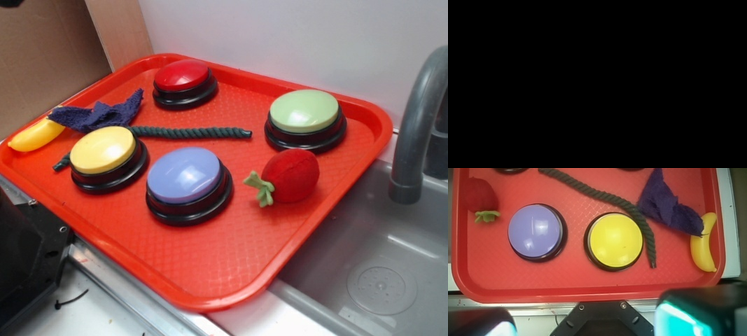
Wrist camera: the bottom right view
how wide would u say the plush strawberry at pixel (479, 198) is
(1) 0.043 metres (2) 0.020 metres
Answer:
1
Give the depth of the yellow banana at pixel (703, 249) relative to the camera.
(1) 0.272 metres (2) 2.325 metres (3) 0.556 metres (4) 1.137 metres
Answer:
1
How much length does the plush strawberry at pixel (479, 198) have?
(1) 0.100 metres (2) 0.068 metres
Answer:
2
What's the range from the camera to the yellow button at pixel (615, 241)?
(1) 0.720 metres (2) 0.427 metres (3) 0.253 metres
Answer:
3
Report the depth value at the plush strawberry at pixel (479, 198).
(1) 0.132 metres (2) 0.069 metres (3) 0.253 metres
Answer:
3
